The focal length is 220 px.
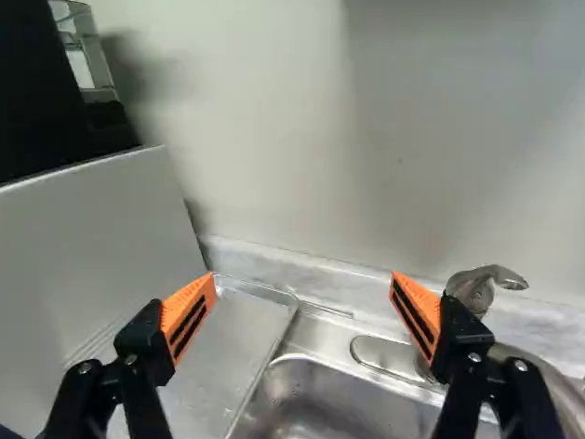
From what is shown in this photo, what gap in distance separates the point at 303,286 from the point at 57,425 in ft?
1.40

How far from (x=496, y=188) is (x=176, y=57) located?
20.97 inches

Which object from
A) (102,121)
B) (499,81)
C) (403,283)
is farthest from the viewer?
(102,121)

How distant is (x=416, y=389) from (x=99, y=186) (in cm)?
54.7

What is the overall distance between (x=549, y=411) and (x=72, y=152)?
1.573 ft

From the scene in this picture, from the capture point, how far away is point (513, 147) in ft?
0.87

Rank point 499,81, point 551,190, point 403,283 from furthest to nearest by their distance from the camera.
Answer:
point 551,190 > point 499,81 > point 403,283

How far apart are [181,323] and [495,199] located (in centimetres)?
39.6

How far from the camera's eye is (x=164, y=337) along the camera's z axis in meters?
0.12

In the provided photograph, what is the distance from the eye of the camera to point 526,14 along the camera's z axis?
0.21m

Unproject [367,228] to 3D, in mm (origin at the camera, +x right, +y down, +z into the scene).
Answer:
(135, 17, 392)

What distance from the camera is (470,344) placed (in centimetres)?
9.8

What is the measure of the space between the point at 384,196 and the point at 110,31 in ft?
1.86

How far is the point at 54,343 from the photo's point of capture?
28.3 cm

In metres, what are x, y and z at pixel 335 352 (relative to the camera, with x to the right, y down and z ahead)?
(0.076, 0.236, 0.380)

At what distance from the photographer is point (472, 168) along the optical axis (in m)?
0.29

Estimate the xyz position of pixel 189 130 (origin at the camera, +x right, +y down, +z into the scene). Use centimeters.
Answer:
(-19.8, -17.0, 44.4)

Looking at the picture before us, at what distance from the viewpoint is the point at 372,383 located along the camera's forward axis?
0.34 m

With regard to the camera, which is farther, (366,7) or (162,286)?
(162,286)

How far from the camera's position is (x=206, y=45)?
35.8cm

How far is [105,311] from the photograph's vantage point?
34.0 centimetres

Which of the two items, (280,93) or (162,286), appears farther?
(162,286)
